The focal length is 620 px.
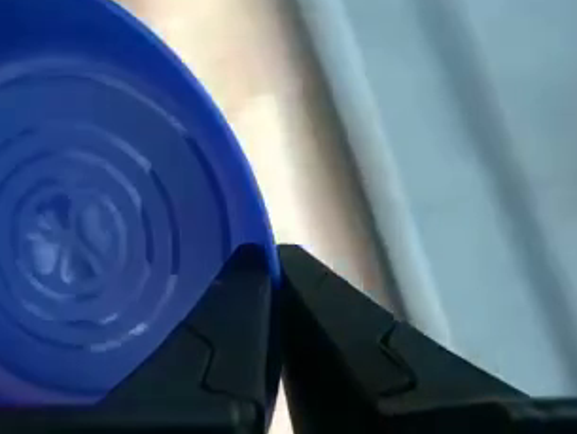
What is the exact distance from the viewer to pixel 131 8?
45.0cm

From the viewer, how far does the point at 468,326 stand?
1.695 meters

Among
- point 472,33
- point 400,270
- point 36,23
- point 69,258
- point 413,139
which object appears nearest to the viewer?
point 36,23

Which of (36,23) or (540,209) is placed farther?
(540,209)

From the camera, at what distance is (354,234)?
482 millimetres

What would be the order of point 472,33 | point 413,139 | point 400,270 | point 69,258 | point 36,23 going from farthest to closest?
point 472,33
point 413,139
point 400,270
point 69,258
point 36,23

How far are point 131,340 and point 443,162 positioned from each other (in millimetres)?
1750

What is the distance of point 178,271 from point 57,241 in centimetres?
3.1

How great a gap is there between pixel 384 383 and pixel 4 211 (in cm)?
11.5

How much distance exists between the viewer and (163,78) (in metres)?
0.124

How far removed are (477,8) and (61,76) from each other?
212.5 cm

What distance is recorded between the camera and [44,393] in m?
0.147

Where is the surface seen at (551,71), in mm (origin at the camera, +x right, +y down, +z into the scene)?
(870, -488, 2115)

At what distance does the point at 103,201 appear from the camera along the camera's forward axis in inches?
5.67

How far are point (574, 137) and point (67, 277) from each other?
217.4cm

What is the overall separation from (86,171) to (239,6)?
383mm

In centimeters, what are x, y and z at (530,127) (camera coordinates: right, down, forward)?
(75.3, -28.2, 199.9)

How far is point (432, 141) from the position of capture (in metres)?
1.818

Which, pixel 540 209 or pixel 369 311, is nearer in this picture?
pixel 369 311

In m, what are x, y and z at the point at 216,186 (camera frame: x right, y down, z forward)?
(-0.016, -0.007, 0.138)

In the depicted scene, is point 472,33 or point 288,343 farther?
point 472,33

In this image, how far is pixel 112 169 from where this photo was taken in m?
0.143

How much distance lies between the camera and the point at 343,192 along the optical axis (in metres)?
0.488
